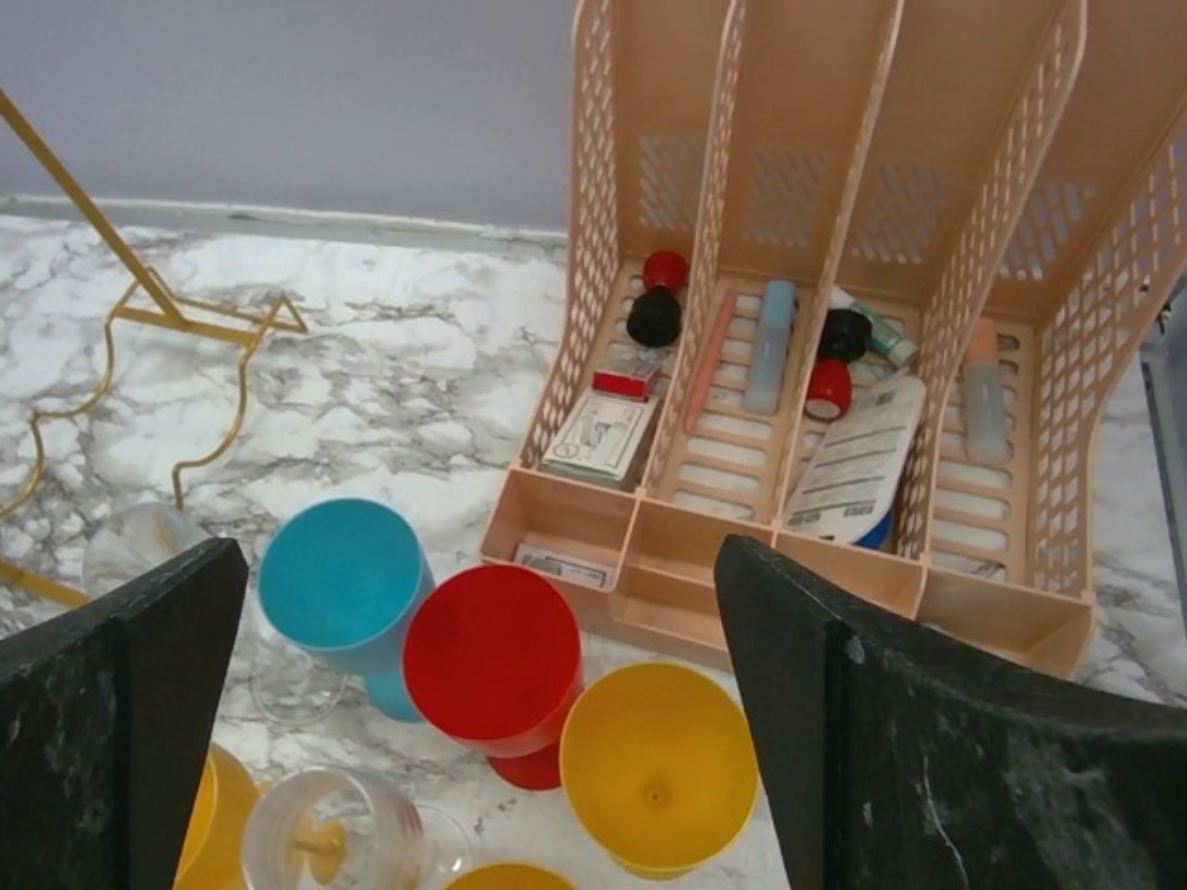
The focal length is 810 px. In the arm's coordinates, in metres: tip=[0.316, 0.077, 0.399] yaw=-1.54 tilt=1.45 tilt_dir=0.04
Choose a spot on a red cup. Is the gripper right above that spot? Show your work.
Red cup: at (492, 648)
Spot straight below the gripper: (572, 787)
Gap right in the image ≈ -0.039 m
Gap up in the image ≈ 0.072 m
Image right, in the arm's axes = (cos(yaw), sin(yaw)) = (cos(-1.54), sin(-1.54)) = (0.031, -1.000)
Image up, in the arm's axes = (-sin(yaw), cos(yaw)) = (1.000, 0.031)
Move = gap right × image right + gap up × image up = -0.039 × (0.031, -1.000) + 0.072 × (1.000, 0.031) = (0.071, 0.041) m
Goal = tip + move = (0.316, 0.077) + (0.071, 0.041) = (0.387, 0.118) m
Distance to move = √(0.071² + 0.041²) = 0.082 m
Lined up (within 0.02 m)? 0.082 ≥ 0.02, so no
